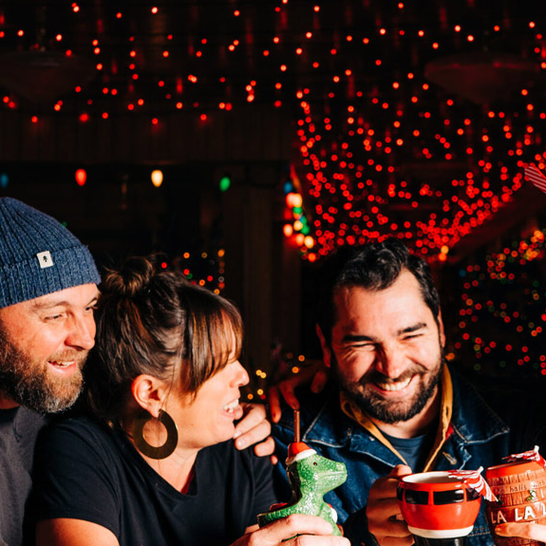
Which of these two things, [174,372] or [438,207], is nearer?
[174,372]

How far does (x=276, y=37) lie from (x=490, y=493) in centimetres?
511

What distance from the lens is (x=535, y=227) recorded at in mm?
8748

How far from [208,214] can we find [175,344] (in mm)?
6116

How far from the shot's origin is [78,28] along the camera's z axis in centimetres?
621

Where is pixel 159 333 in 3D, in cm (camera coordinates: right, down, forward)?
(-24, 13, 224)

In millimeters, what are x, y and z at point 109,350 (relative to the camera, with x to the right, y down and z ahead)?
(-343, 165, 2258)

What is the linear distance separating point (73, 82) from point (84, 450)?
3.61 meters

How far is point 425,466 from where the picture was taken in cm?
244

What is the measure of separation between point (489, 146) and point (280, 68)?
6.30ft

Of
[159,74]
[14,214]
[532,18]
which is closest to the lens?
[14,214]

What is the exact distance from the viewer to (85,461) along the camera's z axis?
2.15 meters

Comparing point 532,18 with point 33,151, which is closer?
point 532,18

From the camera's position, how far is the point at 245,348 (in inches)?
307

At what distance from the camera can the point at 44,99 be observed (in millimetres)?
5550

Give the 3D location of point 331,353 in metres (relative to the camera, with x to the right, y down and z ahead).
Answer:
(0.14, 0.19, 2.51)

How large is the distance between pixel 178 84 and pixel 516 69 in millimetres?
2871

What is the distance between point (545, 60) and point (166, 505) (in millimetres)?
5105

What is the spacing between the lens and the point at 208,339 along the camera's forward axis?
2.26 meters

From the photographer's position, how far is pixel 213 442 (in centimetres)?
224

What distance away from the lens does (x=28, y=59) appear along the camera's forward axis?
5306 millimetres

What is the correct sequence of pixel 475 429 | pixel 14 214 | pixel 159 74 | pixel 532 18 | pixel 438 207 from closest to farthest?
pixel 14 214, pixel 475 429, pixel 532 18, pixel 159 74, pixel 438 207

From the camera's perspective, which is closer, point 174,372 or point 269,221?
point 174,372
